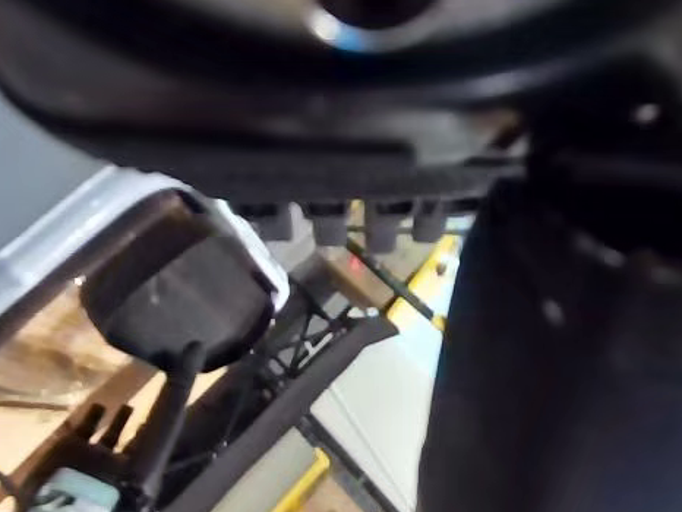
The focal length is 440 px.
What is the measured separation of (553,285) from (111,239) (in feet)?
1.205

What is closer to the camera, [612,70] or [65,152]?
[612,70]

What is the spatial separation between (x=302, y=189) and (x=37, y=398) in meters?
0.490

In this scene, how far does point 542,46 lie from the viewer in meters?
0.045

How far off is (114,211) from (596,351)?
1.137ft

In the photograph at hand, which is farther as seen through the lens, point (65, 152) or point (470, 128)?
point (65, 152)

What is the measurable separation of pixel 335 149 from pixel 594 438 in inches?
1.69

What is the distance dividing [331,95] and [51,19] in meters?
0.029

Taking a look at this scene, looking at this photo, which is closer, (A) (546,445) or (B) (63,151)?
(A) (546,445)

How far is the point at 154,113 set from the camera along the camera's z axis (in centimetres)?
5.2

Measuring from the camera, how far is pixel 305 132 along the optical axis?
2.04 inches

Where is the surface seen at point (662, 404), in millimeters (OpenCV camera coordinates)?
(32, 15, 42)

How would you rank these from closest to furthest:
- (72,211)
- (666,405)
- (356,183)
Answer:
(666,405) < (356,183) < (72,211)

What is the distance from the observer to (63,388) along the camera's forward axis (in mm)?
446

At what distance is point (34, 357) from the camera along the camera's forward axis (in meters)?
0.385

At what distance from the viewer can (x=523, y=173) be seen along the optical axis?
0.174ft

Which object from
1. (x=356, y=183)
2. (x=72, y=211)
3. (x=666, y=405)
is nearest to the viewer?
(x=666, y=405)

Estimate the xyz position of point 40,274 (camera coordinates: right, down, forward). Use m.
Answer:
(-0.217, 0.014, 0.316)

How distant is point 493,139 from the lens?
0.052m

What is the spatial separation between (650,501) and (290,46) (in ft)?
0.201

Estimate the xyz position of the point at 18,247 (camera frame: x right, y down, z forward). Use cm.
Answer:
(-23.2, -0.5, 31.6)

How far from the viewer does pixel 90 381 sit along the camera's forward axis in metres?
0.467

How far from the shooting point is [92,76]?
0.049 m
